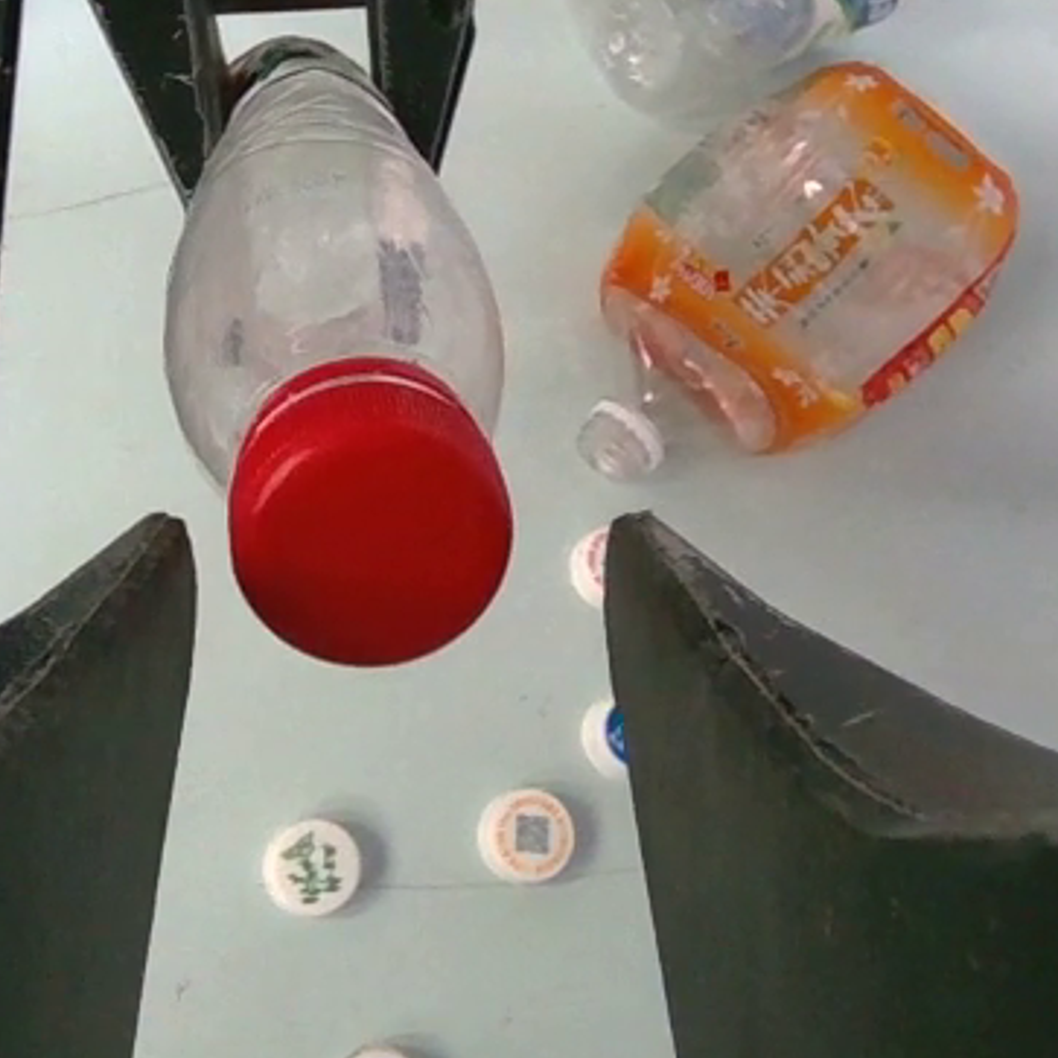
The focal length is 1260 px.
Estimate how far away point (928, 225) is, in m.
0.464
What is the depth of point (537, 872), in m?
0.401
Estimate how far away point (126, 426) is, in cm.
44.2
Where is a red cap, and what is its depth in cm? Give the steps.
Pixel: (374, 508)
Endpoints: (371, 359), (371, 665)
Apparent size = 665 − 359 = 306 px
Physical size ≈ 3.4 cm
Depth = focal length × physical size ÷ apparent size = 1260 × 3.4 ÷ 306 = 14.0 cm
